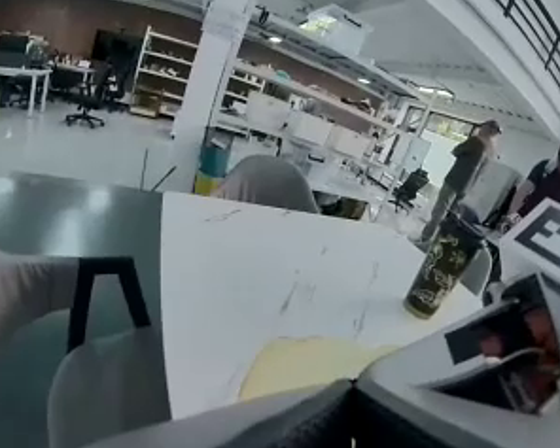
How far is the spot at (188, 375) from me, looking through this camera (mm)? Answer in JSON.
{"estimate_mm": 265}

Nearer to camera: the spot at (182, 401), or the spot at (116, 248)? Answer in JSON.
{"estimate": "spot at (182, 401)"}

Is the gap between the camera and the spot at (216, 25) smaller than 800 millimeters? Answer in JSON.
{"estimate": false}

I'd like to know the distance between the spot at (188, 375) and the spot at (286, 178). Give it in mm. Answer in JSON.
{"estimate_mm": 868}

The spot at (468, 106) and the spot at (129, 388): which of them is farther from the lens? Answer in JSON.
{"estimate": "spot at (468, 106)"}

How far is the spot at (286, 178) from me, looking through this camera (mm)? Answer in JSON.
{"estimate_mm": 1065}

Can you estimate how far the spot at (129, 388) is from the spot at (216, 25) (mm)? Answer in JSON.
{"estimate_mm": 2224}

